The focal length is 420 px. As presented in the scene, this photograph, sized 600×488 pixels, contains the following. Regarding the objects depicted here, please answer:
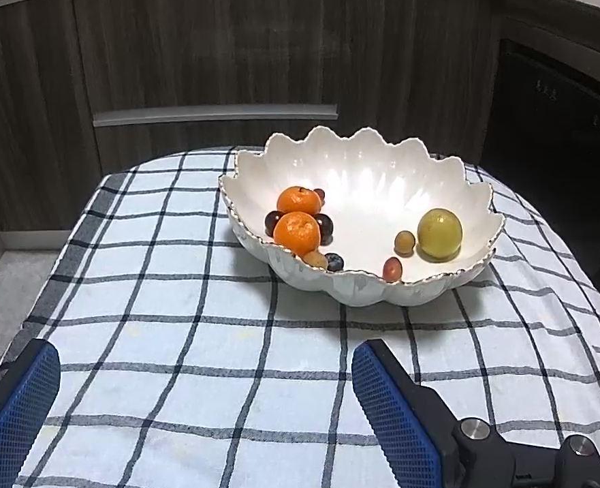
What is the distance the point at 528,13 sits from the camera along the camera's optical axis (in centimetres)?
71.4

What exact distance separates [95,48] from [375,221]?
73.6 centimetres

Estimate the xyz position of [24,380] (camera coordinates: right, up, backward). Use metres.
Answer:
(-0.060, -0.032, -0.076)

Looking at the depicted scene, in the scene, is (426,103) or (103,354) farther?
(426,103)

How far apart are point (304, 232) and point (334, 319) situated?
8.2 centimetres

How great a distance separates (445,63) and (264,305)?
2.723ft

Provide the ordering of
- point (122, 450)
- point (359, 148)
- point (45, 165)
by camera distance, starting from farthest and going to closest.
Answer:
point (45, 165) > point (359, 148) > point (122, 450)

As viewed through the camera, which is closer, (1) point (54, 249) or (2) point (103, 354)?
(2) point (103, 354)

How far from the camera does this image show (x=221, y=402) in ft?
0.900

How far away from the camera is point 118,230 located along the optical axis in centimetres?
42.0

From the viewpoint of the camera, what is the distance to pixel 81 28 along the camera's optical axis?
2.431ft

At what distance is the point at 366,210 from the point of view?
0.483m

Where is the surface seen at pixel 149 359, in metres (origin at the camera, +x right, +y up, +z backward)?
(-0.112, -0.089, -0.296)

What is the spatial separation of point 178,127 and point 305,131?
0.299 meters

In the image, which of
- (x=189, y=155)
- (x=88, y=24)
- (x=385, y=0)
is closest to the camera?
(x=189, y=155)

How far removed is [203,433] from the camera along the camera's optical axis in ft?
0.824

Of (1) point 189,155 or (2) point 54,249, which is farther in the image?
(2) point 54,249

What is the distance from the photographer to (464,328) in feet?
1.146

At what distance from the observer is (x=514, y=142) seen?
0.871 meters

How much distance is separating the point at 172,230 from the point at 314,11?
639mm

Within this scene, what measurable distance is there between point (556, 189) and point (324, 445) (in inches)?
29.47

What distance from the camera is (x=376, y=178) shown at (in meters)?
0.508

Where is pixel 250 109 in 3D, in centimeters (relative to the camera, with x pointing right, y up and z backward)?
(-10.7, 30.8, -92.3)
